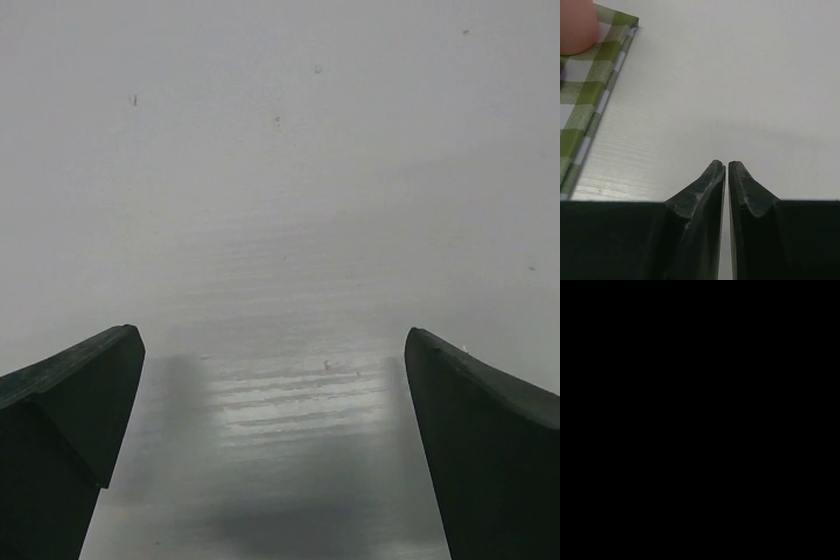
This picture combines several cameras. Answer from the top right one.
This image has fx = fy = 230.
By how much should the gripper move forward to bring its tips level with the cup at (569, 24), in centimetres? 10.6
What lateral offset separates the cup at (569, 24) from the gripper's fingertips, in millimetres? left: 128
